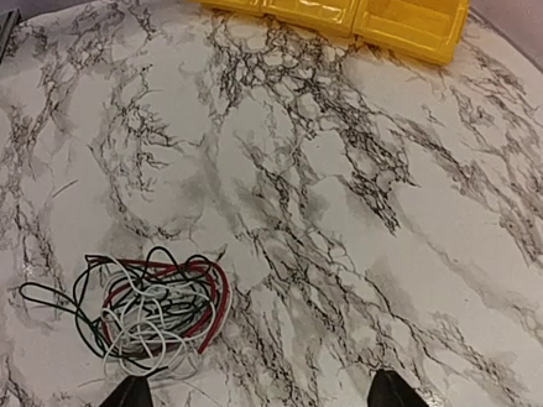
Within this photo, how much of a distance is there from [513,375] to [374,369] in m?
0.105

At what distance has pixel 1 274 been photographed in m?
0.309

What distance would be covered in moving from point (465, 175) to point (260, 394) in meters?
0.260

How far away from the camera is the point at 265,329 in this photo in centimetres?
28.7

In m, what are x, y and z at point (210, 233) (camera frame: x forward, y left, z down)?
(0.335, 0.048, 0.024)

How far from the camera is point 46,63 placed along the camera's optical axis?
49.8cm

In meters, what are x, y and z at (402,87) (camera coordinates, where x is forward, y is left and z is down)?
(0.442, -0.145, -0.126)

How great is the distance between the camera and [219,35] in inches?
20.16

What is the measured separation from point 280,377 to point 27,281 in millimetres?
214

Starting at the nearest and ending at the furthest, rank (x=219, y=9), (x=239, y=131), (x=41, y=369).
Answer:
(x=41, y=369), (x=239, y=131), (x=219, y=9)

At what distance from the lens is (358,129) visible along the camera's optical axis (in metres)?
0.403

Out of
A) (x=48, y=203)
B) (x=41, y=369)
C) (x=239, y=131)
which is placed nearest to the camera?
(x=41, y=369)

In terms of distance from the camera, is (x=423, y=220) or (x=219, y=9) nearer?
(x=423, y=220)

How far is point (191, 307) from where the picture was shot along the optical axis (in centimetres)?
29.3

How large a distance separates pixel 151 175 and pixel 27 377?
20.3 cm

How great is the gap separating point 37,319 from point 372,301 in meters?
0.252

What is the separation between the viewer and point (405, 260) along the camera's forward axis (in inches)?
12.44

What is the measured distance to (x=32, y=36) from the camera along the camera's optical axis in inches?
21.64

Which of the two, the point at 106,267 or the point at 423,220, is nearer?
the point at 106,267

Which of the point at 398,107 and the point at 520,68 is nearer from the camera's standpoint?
the point at 398,107

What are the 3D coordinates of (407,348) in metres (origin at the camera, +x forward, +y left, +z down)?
(0.274, -0.094, 0.100)

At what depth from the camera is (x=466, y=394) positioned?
251 millimetres

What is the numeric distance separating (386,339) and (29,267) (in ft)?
0.936
